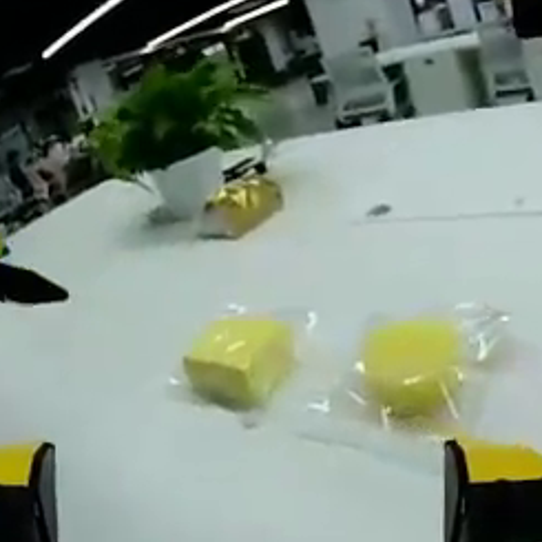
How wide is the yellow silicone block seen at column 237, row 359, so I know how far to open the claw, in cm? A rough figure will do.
10 cm

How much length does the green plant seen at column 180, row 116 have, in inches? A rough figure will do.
14 in

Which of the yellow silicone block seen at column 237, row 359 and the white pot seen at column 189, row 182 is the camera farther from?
the white pot

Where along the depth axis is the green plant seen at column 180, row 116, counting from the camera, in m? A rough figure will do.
0.90 m

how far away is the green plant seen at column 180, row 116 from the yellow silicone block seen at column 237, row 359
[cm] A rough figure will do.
63 cm

